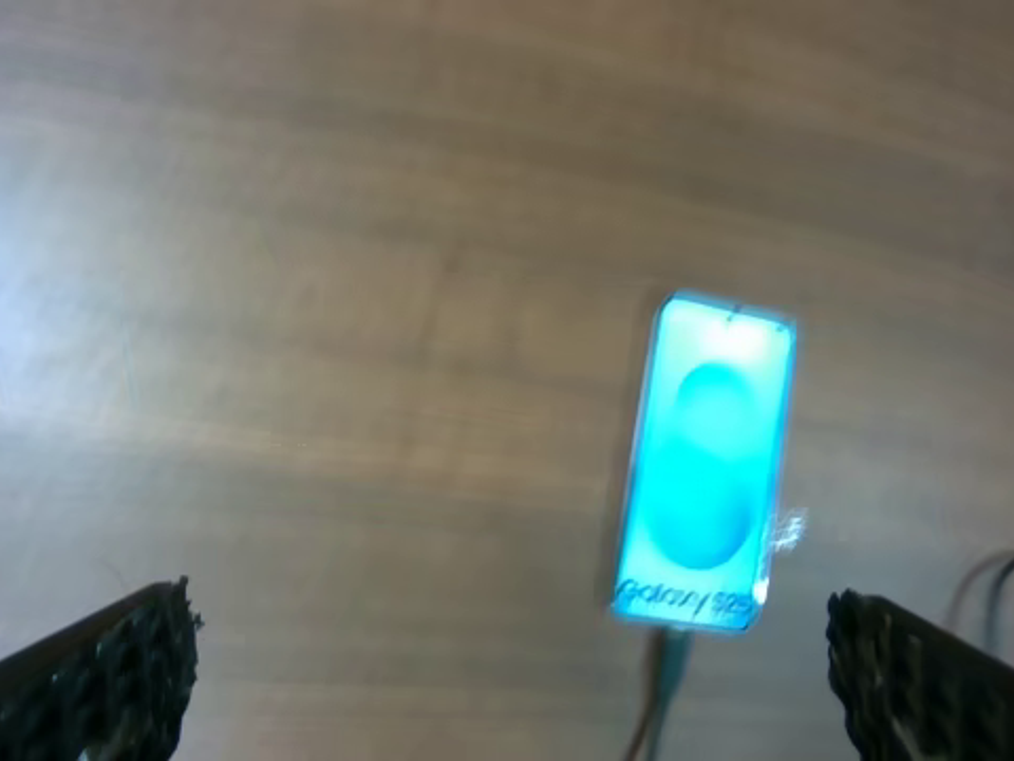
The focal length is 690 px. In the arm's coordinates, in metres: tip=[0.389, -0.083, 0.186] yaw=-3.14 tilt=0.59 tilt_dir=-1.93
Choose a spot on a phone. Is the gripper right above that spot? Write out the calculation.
Phone: pixel (691, 569)
Going straight down, the gripper lands at: (415, 506)
Error right in the image ≈ 0.124 m
Error up in the image ≈ -0.028 m
Image right, in the arm's axes = (cos(yaw), sin(yaw)) = (cos(-3.14), sin(-3.14)) = (-1.000, -0.002)
Image up, in the arm's axes = (-sin(yaw), cos(yaw)) = (0.002, -1.000)
Move = error right × image right + error up × image up = 0.124 × (-1.000, -0.002) + (-0.028) × (0.002, -1.000) = (-0.124, 0.028) m
New position = tip + move = (0.389, -0.083) + (-0.124, 0.028) = (0.265, -0.055) m
Distance to move = √((-0.124)² + 0.028²) = 0.127 m
Lined up (within 0.02 m)? 0.127 ≥ 0.02, so no
